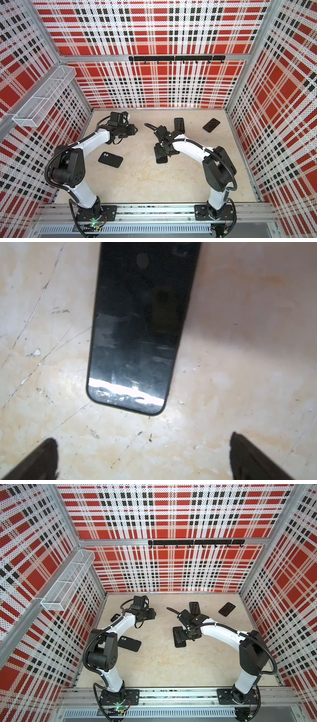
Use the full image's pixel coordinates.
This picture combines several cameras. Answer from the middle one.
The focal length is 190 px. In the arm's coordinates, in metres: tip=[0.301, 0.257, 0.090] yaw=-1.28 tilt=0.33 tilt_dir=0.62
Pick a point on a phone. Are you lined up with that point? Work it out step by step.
Phone: at (144, 310)
Spot straight below the gripper: (150, 393)
Error right in the image ≈ -0.004 m
Error up in the image ≈ 0.067 m
Image right, in the arm's axes = (cos(yaw), sin(yaw)) = (cos(-1.28), sin(-1.28)) = (0.287, -0.958)
Image up, in the arm's axes = (-sin(yaw), cos(yaw)) = (0.958, 0.287)
Move = error right × image right + error up × image up = -0.004 × (0.287, -0.958) + 0.067 × (0.958, 0.287) = (0.063, 0.023) m
Target = tip + move = (0.301, 0.257) + (0.063, 0.023) = (0.364, 0.280) m
Length of the move = √(0.063² + 0.023²) = 0.067 m
Lined up (within 0.02 m)? 0.067 ≥ 0.02, so no
